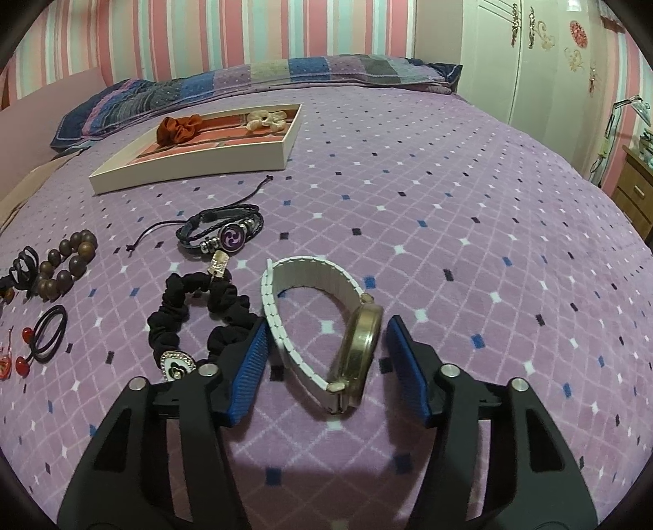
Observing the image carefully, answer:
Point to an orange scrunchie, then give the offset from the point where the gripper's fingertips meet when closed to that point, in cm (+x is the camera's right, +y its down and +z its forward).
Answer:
[179, 129], offset (-28.1, -28.7, 24.7)

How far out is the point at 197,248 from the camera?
158 mm

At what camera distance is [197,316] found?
128 millimetres

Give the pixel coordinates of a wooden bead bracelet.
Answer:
(69, 261)

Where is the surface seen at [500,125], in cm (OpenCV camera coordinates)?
(53.5, -41.1, 55.1)

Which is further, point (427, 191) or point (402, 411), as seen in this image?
point (427, 191)

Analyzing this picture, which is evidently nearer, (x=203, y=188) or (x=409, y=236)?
(x=409, y=236)

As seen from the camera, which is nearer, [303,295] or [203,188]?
[303,295]

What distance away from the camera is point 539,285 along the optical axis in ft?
0.439

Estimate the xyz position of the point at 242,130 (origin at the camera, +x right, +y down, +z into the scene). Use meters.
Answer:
(-0.152, -0.236, 0.399)

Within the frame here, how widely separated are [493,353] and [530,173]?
36.5 centimetres

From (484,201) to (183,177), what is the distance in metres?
0.348

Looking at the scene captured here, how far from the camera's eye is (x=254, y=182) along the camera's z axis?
25.2 cm

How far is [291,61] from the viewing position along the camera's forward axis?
829 mm

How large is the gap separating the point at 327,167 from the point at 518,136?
602 millimetres

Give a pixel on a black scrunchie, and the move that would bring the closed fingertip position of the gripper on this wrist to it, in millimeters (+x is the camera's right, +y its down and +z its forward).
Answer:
(191, 314), offset (-79, -5, 0)

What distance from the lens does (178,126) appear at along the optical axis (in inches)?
14.77

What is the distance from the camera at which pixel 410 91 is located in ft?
2.907

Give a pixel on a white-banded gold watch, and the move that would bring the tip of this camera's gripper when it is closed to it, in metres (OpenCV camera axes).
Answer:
[361, 351], offset (0.011, -0.005, -0.046)

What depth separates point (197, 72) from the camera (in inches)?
45.97

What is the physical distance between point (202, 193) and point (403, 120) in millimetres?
407

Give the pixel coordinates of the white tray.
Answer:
(187, 169)
